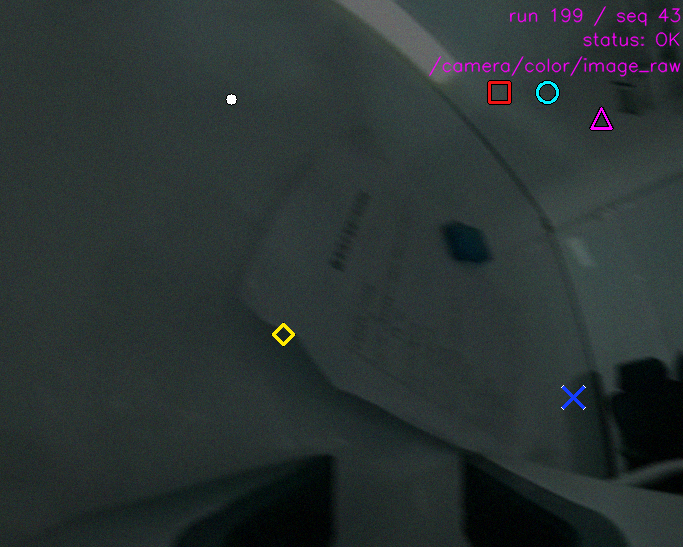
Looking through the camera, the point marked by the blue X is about 0.381 meters away.
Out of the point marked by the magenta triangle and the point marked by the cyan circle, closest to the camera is the point marked by the magenta triangle.
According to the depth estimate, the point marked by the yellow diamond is 0.129 meters from the camera.
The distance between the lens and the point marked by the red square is 2.343 meters.
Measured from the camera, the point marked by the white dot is 0.173 meters away.
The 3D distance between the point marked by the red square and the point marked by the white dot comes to 3.169 meters.
